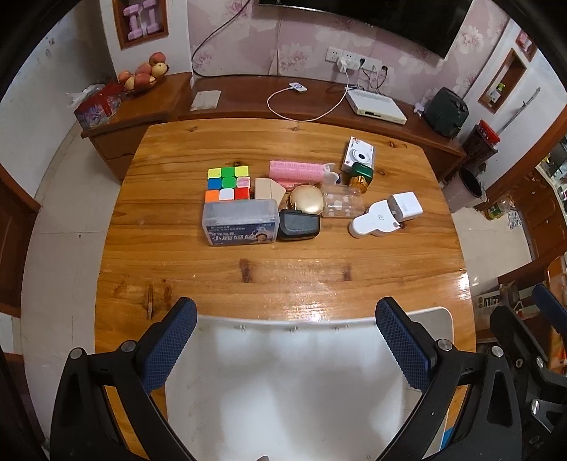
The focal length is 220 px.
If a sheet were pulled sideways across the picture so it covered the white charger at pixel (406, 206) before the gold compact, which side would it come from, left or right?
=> Right.
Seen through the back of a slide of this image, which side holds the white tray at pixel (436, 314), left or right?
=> Left.
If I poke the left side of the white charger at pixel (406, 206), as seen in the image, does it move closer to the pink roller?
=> No.
